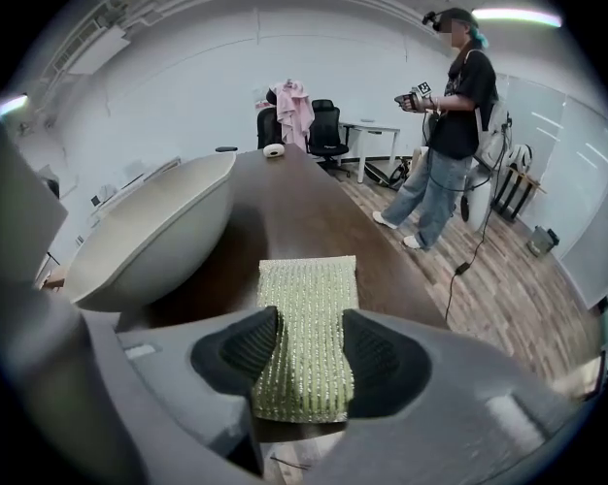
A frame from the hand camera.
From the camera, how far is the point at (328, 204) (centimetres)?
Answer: 24.2 centimetres, roughly.
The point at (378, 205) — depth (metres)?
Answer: Looks like 1.554 metres.
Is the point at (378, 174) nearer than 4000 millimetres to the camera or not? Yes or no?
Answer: yes
